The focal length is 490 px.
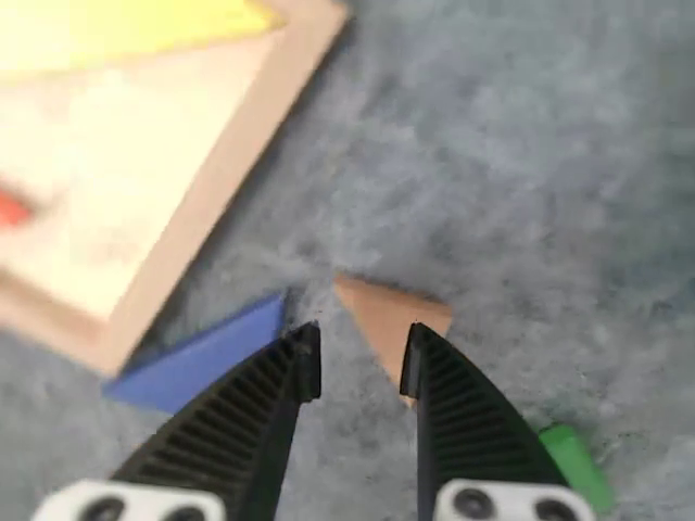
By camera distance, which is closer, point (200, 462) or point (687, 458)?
point (200, 462)

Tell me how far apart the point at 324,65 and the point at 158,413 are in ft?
0.392

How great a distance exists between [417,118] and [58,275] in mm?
105

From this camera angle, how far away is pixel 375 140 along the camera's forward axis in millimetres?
121

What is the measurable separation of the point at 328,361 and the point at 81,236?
0.077 meters

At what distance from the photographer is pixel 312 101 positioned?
0.117 metres

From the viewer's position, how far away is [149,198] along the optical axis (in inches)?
4.94

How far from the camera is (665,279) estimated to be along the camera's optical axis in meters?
0.135

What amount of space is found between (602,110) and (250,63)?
83 mm

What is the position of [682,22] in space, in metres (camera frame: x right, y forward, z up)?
(0.075, 0.108, 0.051)

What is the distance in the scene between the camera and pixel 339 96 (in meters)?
0.117

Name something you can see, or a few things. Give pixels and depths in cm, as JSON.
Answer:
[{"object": "small tan triangle", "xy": [386, 315], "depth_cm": 13.5}]

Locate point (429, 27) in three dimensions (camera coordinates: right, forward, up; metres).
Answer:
(0.019, 0.110, 0.050)

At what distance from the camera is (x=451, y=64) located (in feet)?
0.372

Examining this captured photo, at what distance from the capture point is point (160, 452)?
0.084 meters

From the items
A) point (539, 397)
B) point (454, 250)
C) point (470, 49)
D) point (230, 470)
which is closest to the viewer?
point (230, 470)

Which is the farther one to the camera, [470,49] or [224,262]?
[224,262]

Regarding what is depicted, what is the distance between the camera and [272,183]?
0.126 meters
